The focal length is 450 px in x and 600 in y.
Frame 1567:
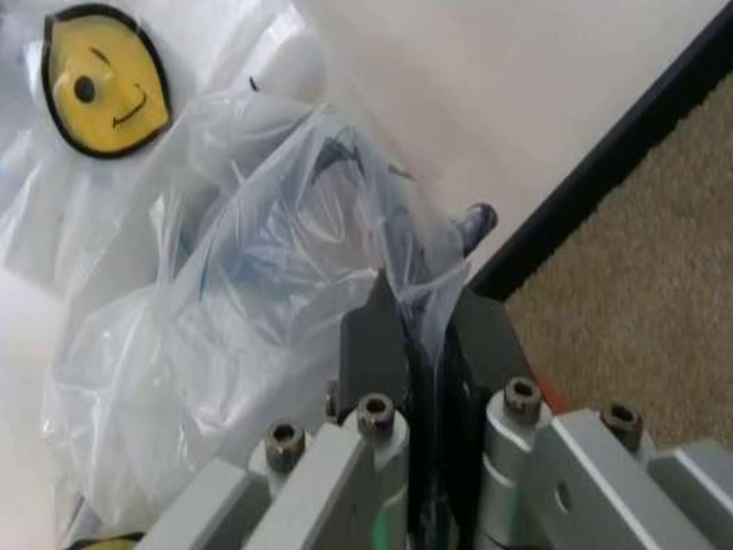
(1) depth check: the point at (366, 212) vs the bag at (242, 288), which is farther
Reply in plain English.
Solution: Farther: the bag at (242, 288)
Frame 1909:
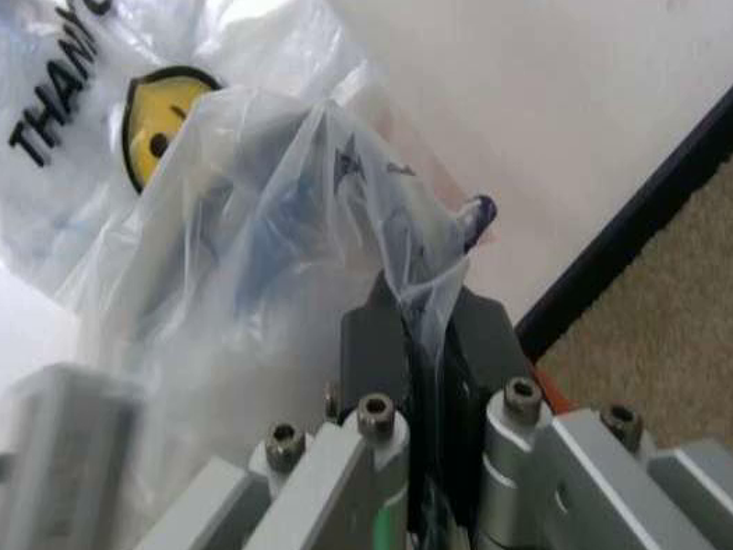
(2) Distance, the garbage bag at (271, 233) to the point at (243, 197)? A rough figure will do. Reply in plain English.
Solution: Roughly 2 cm.
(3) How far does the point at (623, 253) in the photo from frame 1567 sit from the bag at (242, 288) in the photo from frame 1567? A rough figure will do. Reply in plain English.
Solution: 41 cm
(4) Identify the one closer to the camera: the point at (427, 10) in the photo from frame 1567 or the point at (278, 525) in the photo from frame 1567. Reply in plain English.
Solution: Should be the point at (278, 525) in the photo from frame 1567.
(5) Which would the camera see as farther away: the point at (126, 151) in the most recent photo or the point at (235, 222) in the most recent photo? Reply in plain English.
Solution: The point at (126, 151) in the most recent photo is farther.
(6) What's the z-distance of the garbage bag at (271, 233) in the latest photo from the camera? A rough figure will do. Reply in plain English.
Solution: That's 15 cm.
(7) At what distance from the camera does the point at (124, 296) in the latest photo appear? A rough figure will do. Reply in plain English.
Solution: Approximately 18 cm.
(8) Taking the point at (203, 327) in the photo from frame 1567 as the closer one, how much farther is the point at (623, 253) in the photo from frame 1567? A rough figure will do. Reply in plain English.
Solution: 28 cm, approximately.
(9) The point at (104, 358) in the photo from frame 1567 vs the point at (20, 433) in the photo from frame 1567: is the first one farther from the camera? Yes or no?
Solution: no
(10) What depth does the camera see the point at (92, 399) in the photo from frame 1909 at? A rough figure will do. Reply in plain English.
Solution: 12 cm from the camera.
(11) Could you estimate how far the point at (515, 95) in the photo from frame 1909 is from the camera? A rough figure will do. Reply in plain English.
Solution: It's roughly 39 cm from the lens.
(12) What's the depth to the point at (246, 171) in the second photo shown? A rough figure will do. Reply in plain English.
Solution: About 16 cm from the camera.
